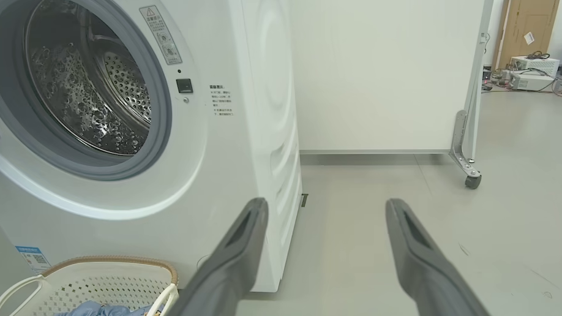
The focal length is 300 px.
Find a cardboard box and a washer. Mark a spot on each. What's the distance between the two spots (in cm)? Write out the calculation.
Cardboard box: at (528, 12), depth: about 237.0 cm
Washer: at (142, 30), depth: about 40.8 cm
Offset in the image plane: about 238.3 cm
Depth offset = 237.0 - 40.8 = 196.2 cm
Total distance = sqrt(offset in the image plane^2 + depth offset^2) = sqrt(238.3^2 + 196.2^2) = 308.7 cm
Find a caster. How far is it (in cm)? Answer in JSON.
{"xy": [471, 182], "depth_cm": 101.0}
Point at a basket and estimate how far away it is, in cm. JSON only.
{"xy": [128, 282], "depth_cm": 60.7}
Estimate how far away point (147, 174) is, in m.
0.537
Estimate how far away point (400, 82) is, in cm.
100.6
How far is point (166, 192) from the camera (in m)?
0.546
